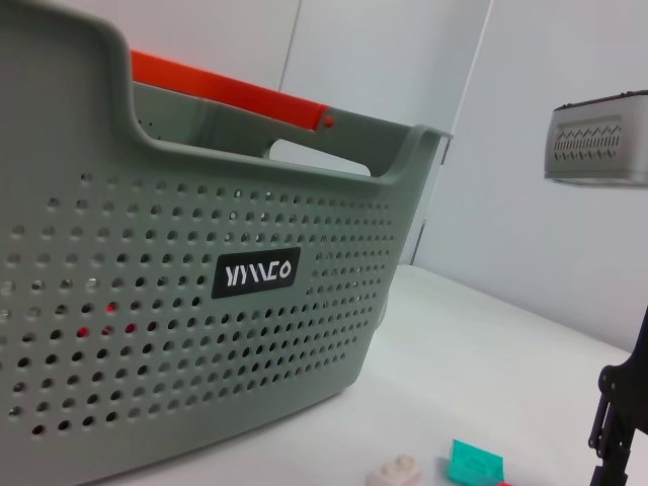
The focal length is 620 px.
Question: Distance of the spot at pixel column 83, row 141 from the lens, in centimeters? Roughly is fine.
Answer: Around 21 centimeters

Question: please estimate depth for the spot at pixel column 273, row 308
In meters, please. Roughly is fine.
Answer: Around 0.32 meters

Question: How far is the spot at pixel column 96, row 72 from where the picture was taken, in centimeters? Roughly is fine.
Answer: Around 21 centimeters

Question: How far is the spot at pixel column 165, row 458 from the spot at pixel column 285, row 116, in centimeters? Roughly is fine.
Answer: Around 31 centimeters

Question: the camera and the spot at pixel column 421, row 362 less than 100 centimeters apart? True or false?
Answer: True

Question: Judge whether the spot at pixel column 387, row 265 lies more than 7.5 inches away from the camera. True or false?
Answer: True

